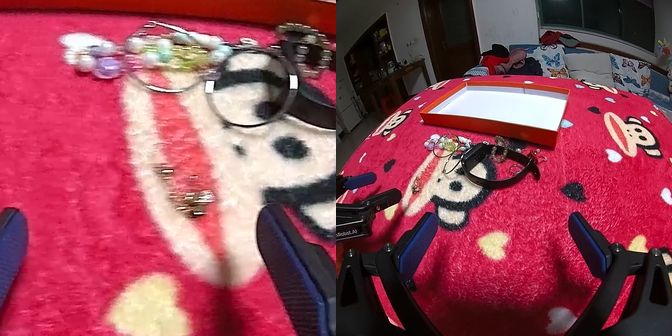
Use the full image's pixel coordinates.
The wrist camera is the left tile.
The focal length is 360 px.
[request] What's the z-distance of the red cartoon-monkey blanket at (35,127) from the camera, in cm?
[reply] 17.0
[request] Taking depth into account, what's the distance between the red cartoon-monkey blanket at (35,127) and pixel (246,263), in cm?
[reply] 11.9
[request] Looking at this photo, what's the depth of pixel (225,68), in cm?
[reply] 21.2
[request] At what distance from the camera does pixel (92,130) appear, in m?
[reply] 0.174
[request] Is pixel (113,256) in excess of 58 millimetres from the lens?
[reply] yes
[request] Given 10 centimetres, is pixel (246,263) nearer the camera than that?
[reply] no
